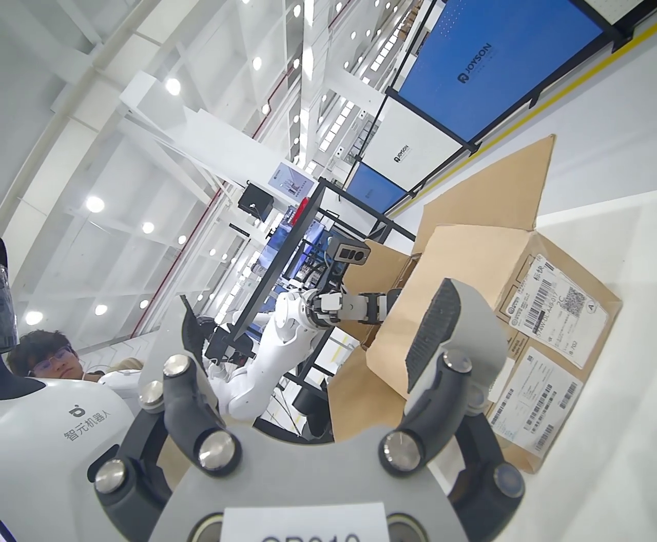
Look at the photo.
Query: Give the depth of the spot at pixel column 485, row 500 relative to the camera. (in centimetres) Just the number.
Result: 6.0
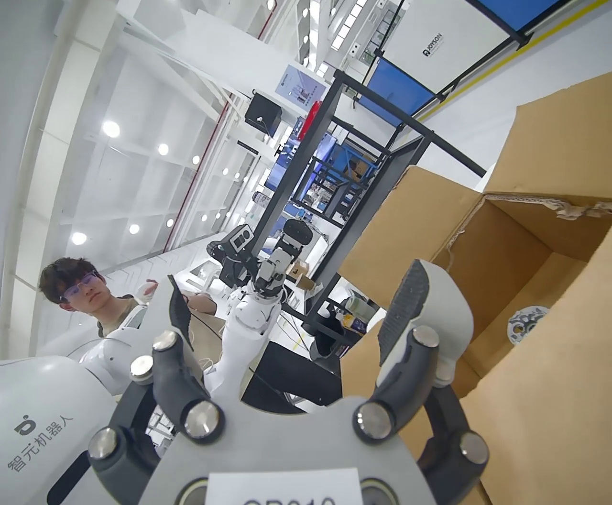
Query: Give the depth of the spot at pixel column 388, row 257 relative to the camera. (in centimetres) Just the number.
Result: 39.1
